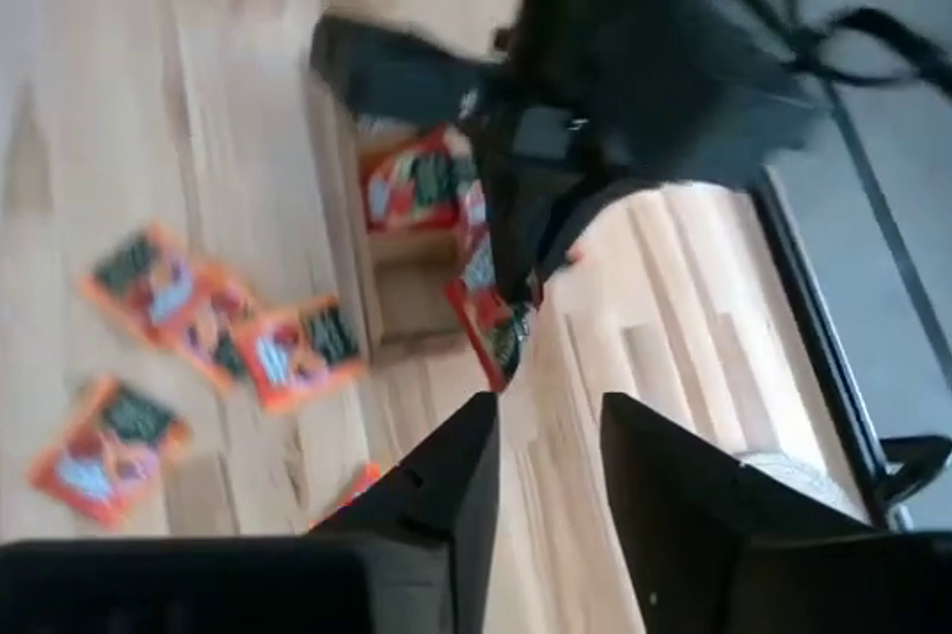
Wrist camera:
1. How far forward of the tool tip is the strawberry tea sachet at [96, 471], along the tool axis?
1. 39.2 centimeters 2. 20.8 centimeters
2
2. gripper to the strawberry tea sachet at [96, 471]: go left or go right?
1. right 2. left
2
